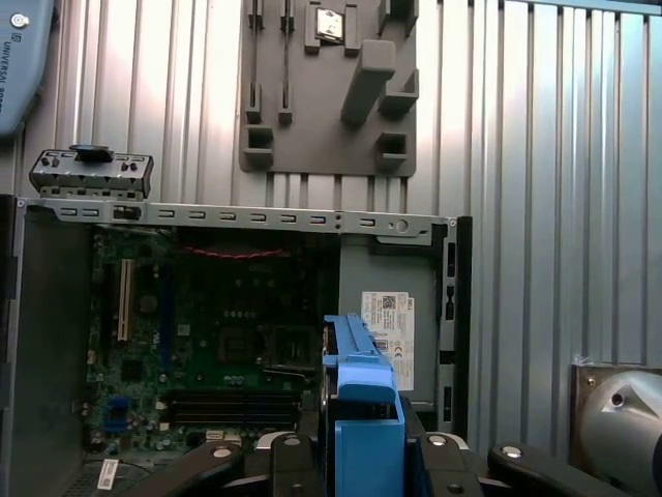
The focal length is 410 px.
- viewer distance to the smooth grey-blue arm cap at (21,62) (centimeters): 42.4
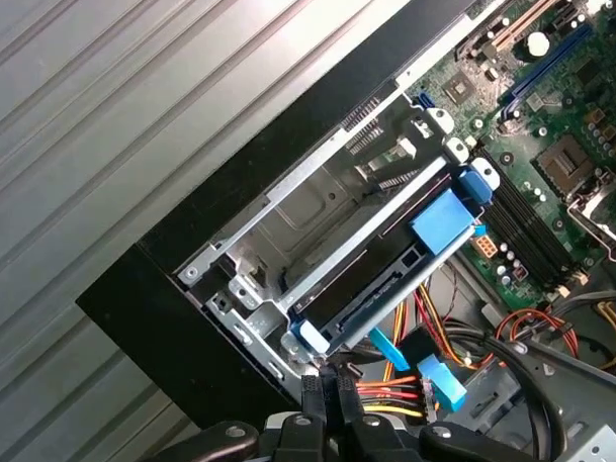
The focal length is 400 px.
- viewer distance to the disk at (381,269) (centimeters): 19.3
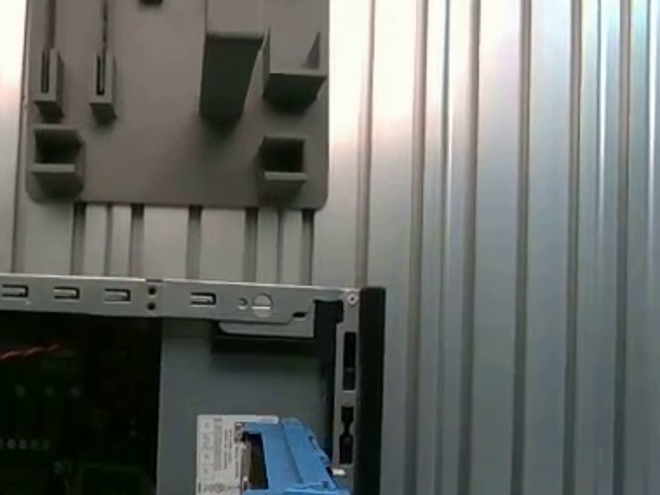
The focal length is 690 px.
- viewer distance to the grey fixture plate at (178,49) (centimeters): 48.7
